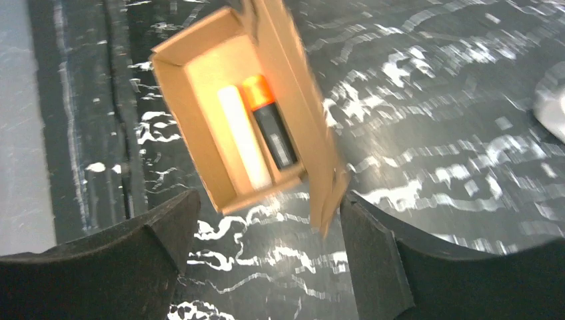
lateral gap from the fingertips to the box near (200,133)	left 84 mm
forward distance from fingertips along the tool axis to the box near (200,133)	154 mm
